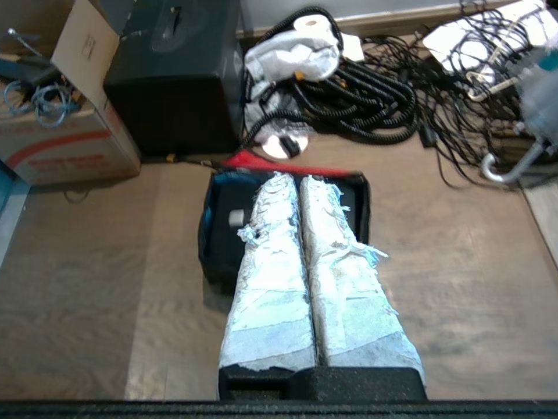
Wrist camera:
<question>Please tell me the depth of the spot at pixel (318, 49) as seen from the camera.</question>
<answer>996 mm from the camera.</answer>
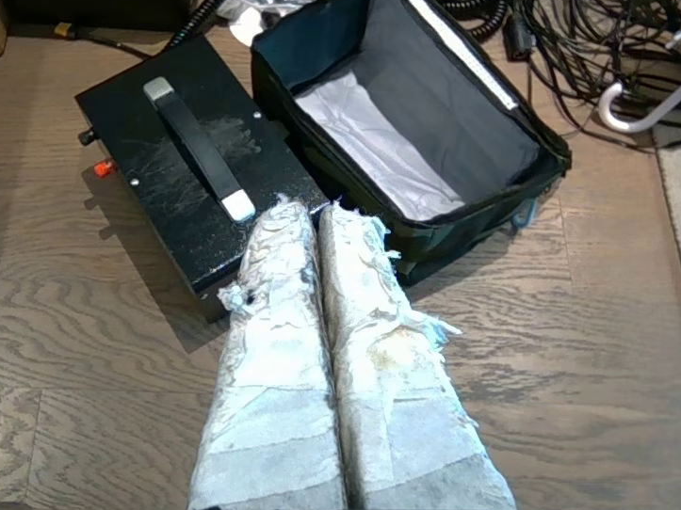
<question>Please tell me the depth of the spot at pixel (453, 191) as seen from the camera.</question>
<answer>801 mm from the camera.</answer>
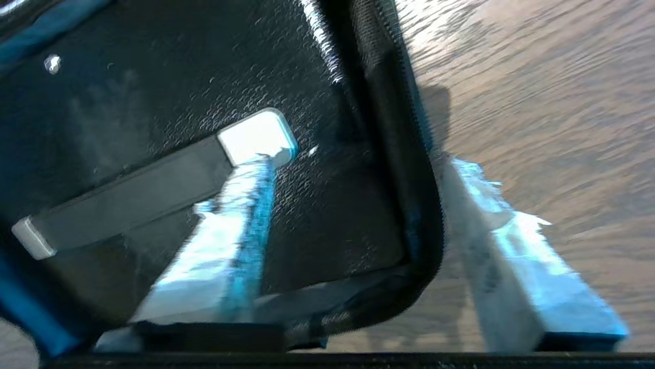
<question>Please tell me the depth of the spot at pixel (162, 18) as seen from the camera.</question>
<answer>138 mm from the camera.</answer>
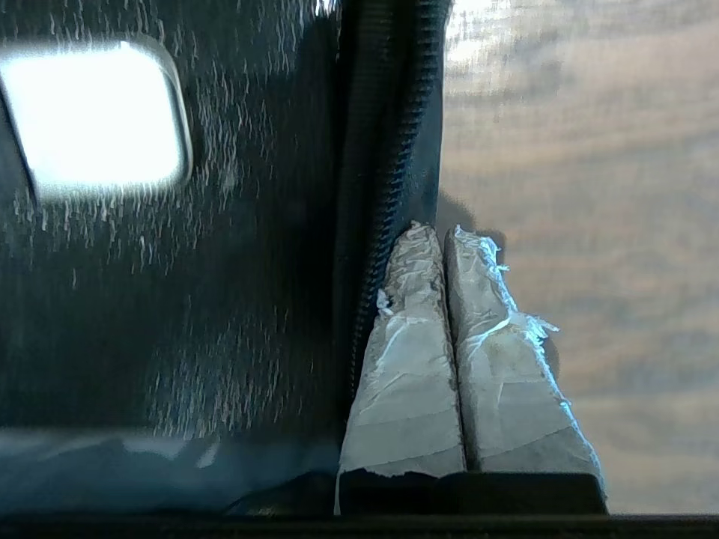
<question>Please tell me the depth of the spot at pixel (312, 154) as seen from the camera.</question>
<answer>214 mm from the camera.</answer>
